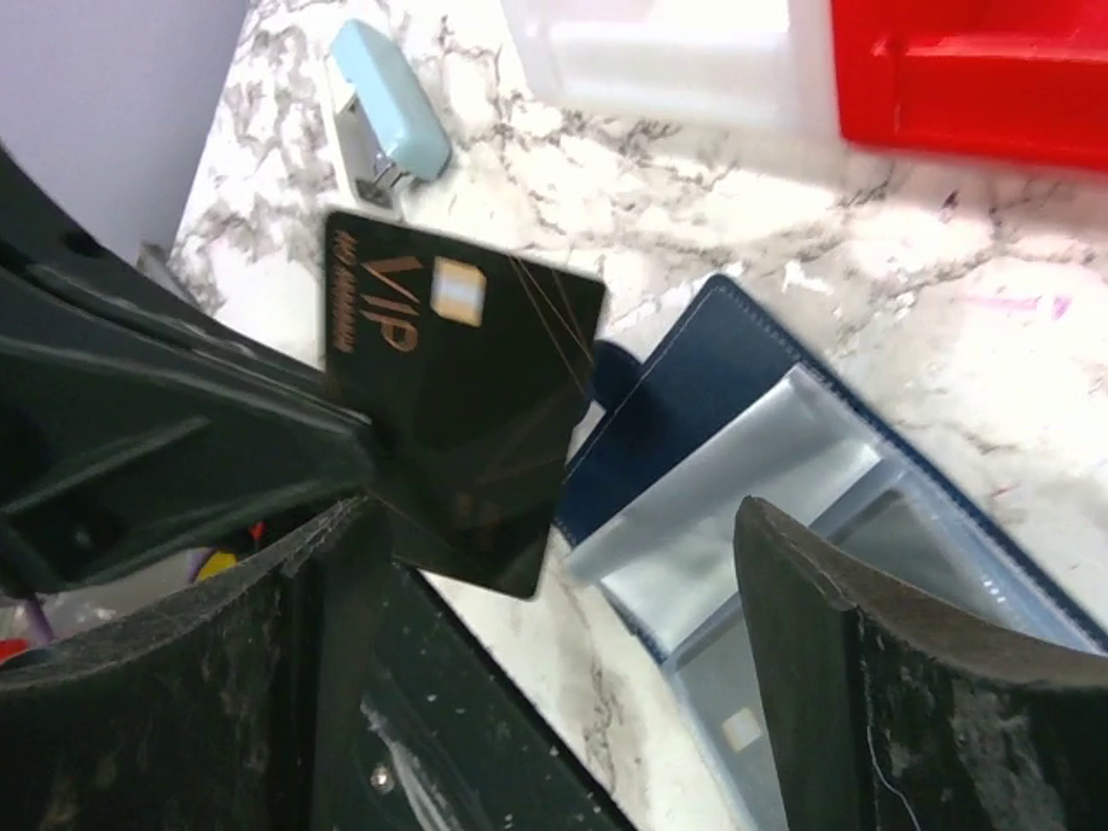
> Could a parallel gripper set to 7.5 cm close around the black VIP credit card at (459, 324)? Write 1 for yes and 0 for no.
1
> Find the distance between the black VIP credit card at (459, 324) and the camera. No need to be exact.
The depth is 14 cm.
